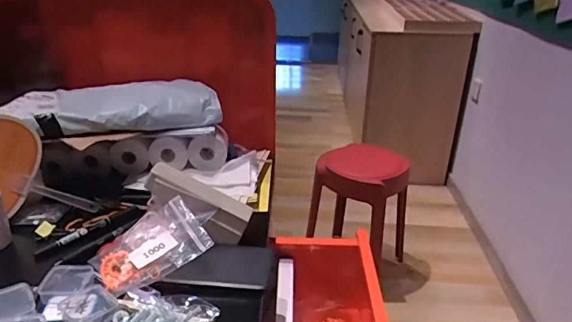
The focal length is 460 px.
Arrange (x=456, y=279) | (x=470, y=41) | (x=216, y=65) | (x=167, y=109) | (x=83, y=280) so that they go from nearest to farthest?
(x=83, y=280) → (x=167, y=109) → (x=216, y=65) → (x=456, y=279) → (x=470, y=41)

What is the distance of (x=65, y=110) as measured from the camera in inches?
23.92

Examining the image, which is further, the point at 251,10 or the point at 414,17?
the point at 414,17

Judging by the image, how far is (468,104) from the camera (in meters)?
1.906

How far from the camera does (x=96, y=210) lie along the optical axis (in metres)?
0.612

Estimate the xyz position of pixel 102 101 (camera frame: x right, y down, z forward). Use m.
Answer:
(-0.248, -0.080, 0.628)

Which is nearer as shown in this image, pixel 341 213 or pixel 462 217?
pixel 341 213

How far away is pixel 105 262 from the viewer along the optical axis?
1.611ft

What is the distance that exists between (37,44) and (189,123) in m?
0.278

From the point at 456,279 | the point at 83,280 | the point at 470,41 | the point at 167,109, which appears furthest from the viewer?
the point at 470,41

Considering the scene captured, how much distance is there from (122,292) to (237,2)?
425 millimetres

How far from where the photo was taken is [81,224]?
0.587 meters

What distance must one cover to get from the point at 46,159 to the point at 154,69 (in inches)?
8.65

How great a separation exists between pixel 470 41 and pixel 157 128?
1.457 meters

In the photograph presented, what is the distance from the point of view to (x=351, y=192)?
1.390 metres

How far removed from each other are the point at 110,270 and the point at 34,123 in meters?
0.223

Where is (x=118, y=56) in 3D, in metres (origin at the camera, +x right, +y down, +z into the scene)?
(-0.269, -0.166, 0.745)

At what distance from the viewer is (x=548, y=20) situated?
52.49 inches

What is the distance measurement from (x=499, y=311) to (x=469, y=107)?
829mm

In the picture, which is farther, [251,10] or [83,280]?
[251,10]

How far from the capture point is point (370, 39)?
6.538ft

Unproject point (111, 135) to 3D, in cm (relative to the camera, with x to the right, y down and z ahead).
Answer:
(-22.7, -3.3, 60.2)

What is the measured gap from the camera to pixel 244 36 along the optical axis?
0.711 m
